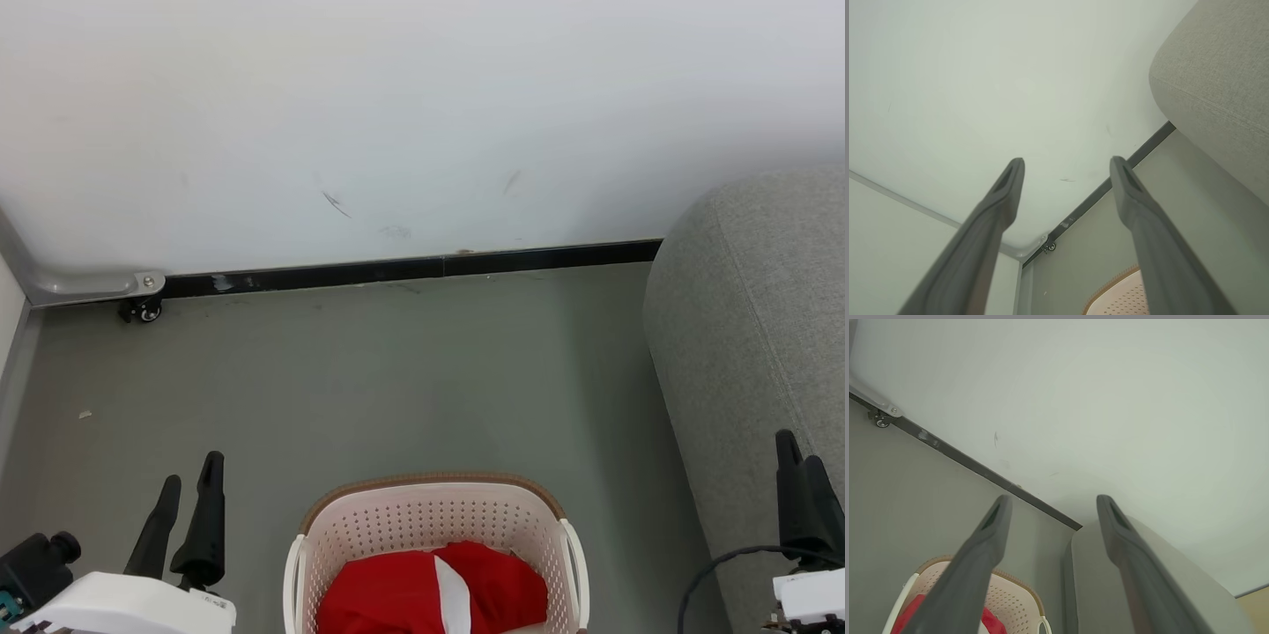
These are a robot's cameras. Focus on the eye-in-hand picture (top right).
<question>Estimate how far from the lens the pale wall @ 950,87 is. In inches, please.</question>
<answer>About 29 in</answer>
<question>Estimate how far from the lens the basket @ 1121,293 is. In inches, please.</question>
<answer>About 20 in</answer>
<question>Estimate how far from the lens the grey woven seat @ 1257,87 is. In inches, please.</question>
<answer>About 9 in</answer>
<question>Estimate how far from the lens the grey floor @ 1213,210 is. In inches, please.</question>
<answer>About 21 in</answer>
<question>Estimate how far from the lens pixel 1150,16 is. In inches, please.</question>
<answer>About 26 in</answer>
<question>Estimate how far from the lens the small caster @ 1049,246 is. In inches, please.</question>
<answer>About 41 in</answer>
